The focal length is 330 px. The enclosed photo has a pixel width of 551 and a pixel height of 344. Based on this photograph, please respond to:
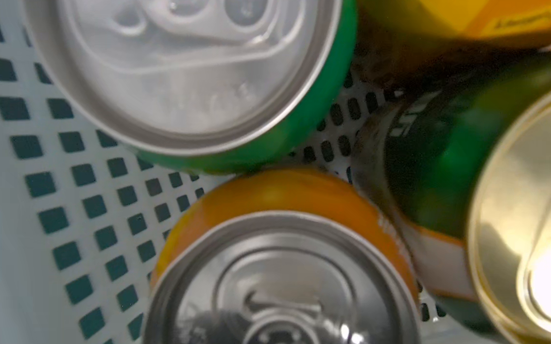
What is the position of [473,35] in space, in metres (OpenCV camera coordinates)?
(0.042, -0.027, 0.068)

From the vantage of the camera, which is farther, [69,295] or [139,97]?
[69,295]

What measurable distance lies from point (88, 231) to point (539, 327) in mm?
119

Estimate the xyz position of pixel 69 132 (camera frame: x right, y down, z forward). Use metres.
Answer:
(-0.065, -0.011, 0.109)

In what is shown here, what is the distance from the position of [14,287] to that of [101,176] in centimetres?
4.0

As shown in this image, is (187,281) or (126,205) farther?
(126,205)

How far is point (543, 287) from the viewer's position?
58mm

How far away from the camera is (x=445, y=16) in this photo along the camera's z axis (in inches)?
2.63

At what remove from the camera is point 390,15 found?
0.084m

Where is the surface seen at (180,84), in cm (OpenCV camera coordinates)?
(-1.6, -1.4, 5.9)

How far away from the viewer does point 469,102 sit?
7.1 centimetres

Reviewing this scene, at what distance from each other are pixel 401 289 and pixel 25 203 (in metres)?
0.097

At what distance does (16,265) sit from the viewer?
3.37 inches

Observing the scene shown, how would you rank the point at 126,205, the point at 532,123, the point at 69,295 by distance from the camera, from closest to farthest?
the point at 532,123 → the point at 69,295 → the point at 126,205

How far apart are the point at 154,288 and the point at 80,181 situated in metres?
0.060

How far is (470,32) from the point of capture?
0.067 meters

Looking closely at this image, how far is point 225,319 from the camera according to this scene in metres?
0.063

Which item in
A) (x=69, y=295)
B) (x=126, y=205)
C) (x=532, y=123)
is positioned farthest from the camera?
(x=126, y=205)

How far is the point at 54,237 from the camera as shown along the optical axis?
0.312ft

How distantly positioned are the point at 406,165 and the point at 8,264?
104 mm

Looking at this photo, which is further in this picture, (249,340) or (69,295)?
(69,295)

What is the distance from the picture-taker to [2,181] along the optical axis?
88 mm

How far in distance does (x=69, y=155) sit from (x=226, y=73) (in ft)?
0.242
